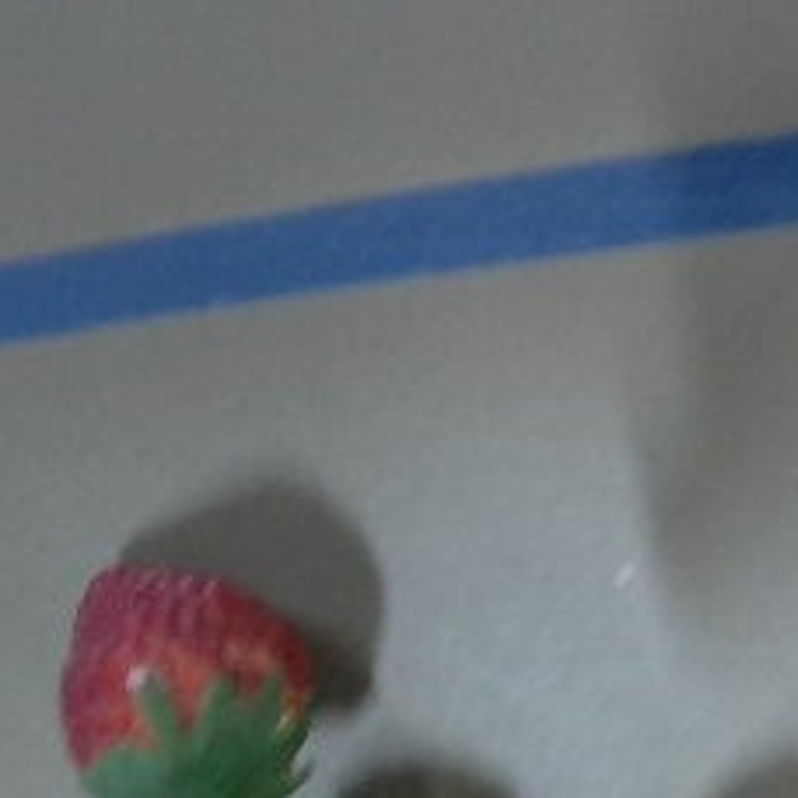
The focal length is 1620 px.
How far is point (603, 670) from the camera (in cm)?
20.6
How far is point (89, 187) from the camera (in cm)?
20.4
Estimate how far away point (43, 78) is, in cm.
20.1
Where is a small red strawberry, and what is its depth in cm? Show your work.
Position in the image: (187, 687)
Edges: (61, 684), (306, 723)
Size in the image = sqrt((306 - 61)**2 + (723 - 684)**2) = 248 px
True size ~ 3.0 cm
Depth = focal length * true size / size in the image = 1620 * 3.0 / 248 = 19.6 cm
